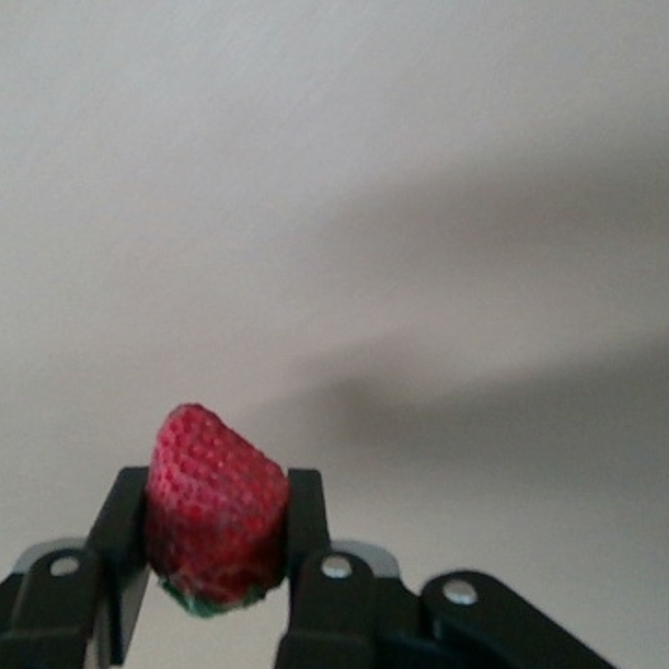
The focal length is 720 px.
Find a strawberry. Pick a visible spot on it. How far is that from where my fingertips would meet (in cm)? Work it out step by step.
Where the fingertips would meet: at (223, 511), depth ≈ 16.4 cm
Strawberry: at (218, 497), depth ≈ 13.6 cm
Forward = object depth − fingertip depth = 13.6 − 16.4 = -2.8 cm
Right of the fingertips ≈ 0.1 cm
Down from the fingertips ≈ -1.3 cm
Distance = √(forward² + right² + down²) = √((-2.8)² + 0.1² + (-1.3)²) = 3.1 cm
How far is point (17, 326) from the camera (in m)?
0.249
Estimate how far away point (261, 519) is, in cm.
13.3
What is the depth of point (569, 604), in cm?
21.7
